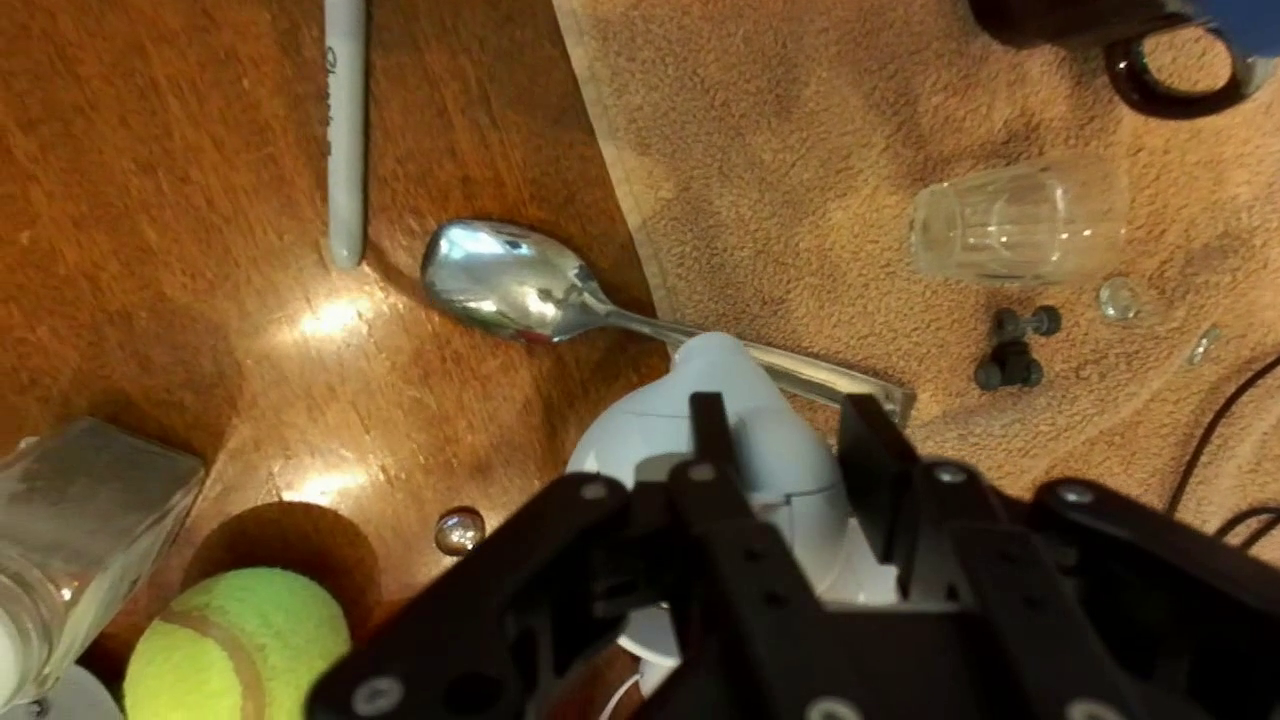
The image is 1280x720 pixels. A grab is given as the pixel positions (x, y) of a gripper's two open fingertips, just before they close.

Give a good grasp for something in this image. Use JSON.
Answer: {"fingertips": [[994, 148], [996, 302]]}

